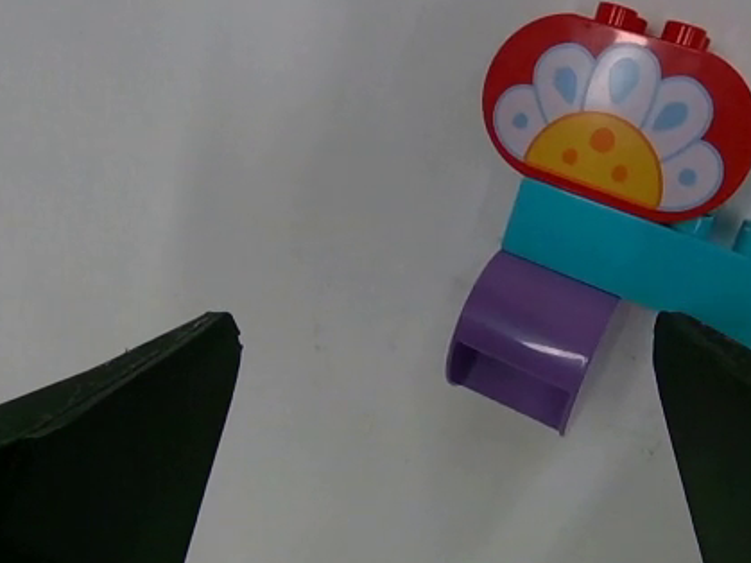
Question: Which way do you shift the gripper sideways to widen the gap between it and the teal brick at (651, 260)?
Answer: Left.

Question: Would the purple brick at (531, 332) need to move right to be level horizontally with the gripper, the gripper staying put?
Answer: No.

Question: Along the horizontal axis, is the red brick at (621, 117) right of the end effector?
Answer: Yes.

